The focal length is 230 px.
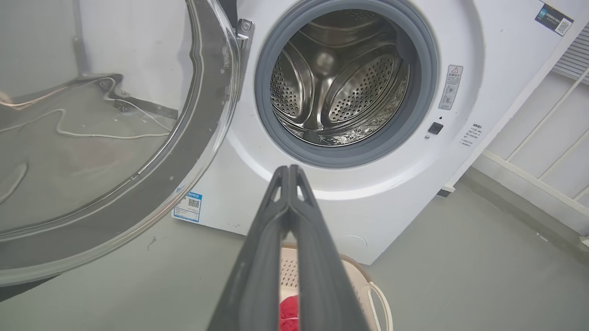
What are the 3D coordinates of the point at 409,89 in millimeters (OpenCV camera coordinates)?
(231, -137, 443)

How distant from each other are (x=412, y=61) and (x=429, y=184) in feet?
0.904

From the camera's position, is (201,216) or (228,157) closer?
(228,157)

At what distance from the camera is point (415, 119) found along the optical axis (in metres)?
0.455

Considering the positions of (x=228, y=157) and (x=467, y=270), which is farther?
(x=467, y=270)

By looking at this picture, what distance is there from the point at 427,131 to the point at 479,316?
69.2 cm

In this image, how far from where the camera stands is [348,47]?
727mm

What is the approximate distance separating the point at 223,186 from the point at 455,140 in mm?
516

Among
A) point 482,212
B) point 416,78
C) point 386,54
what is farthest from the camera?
point 482,212

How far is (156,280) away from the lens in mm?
517

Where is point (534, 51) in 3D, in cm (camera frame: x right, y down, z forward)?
(40.7, -18.2, 35.6)

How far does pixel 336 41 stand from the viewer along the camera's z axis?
710 millimetres

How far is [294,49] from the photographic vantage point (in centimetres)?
73.5

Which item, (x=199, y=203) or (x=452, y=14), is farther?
(x=199, y=203)

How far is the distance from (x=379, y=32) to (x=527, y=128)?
135.9 centimetres

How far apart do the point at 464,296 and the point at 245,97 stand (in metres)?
0.947

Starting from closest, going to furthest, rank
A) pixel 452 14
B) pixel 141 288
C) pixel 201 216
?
pixel 452 14
pixel 141 288
pixel 201 216

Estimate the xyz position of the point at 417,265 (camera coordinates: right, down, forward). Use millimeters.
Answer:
(444, 382, 796)

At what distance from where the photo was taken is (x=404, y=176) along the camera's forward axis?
517mm

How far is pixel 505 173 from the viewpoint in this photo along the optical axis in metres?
1.440

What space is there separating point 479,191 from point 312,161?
1534 mm

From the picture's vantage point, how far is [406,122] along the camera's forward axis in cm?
46.2

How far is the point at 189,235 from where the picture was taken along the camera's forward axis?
2.071 feet
